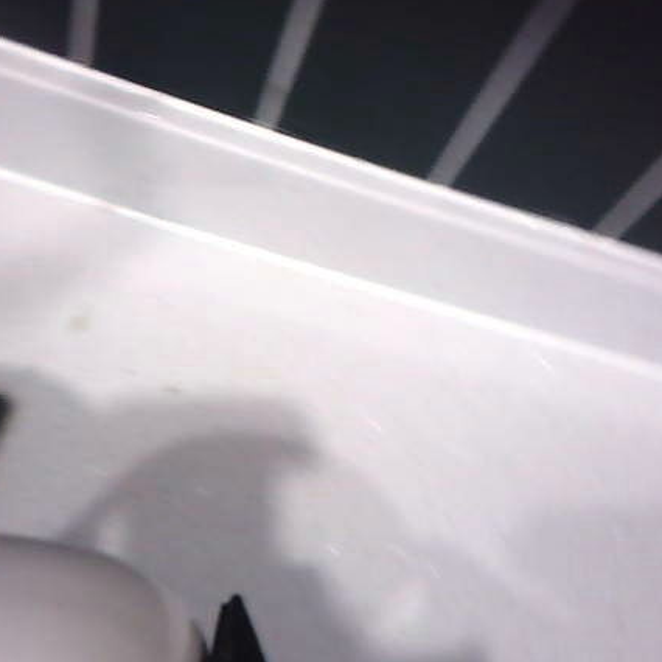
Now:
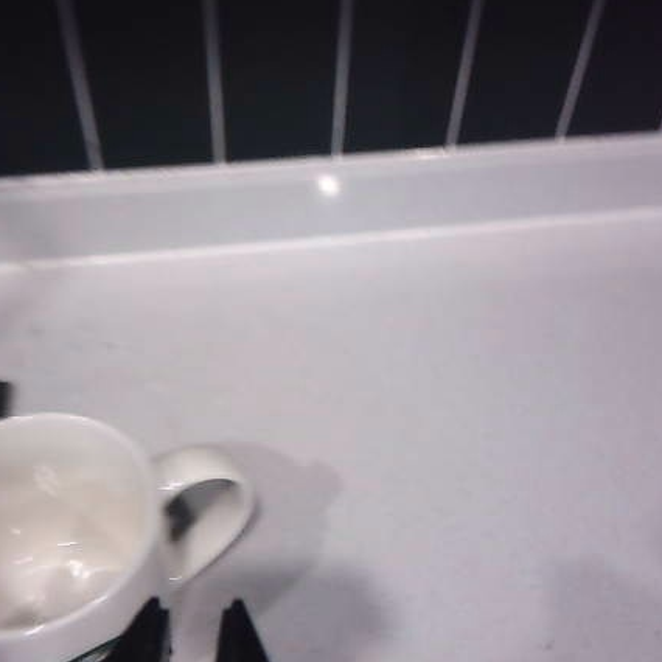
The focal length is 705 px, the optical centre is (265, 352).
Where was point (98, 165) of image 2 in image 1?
[267, 120]
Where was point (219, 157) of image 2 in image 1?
[442, 172]
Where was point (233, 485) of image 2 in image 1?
out of view
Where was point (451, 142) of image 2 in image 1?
out of view
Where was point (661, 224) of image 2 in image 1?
out of view
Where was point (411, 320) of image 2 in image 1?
[611, 522]
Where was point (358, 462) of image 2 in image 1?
out of view
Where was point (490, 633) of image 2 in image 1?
out of view
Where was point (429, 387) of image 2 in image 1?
[615, 660]
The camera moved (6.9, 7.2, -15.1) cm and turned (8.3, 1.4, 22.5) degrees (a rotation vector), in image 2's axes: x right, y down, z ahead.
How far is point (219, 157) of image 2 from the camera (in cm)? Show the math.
Same point in image 1: (442, 172)
Lens distortion: small
Corrected for the turn = (442, 172) rotated by (-8.3, -1.4, -22.5) degrees = (359, 227)
Shift in x = 359 - 219 = 140 px
Pixels from centre = 359 - 265 = 94 px
Depth = (focal length × move right - pixels from centre × move ahead) / shift = (705 × 6.9 - 94 × (-15.1)) / 140 = (4864.5 - (-1419.4)) / 140 = 6283.9 / 140 = 44.9 cm
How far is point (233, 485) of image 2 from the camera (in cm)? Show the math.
Same point in image 1: out of view, so can't triangulate
Depth ≈ 28.6 cm
